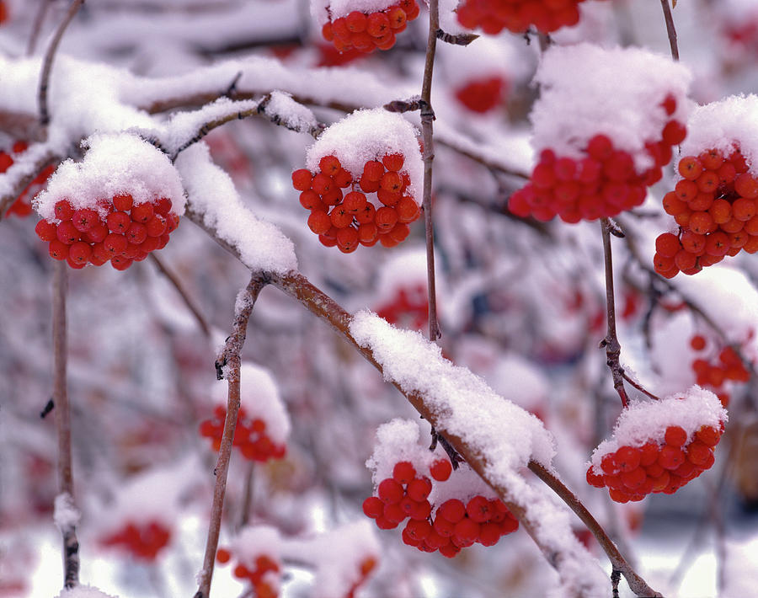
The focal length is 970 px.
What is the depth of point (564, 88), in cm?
34.2
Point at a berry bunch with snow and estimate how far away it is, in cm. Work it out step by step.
Pixel: (600, 131)
Edge pixels: (545, 219), (649, 52)
Size in pixels = sqrt((649 - 545)**2 + (219 - 52)**2) = 197 px
Actual size ~ 6.8 cm
Distance from the camera = focal length * actual size / size in pixels = 970 * 6.8 / 197 = 33.5 cm
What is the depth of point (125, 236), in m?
0.406
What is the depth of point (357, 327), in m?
0.399
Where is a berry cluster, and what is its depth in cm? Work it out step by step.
Pixel: (594, 178)
Edge pixels: (511, 210), (683, 140)
Size in pixels = sqrt((683 - 511)**2 + (210 - 140)**2) = 186 px
Actual size ~ 6.4 cm
Distance from the camera = focal length * actual size / size in pixels = 970 * 6.4 / 186 = 33.4 cm
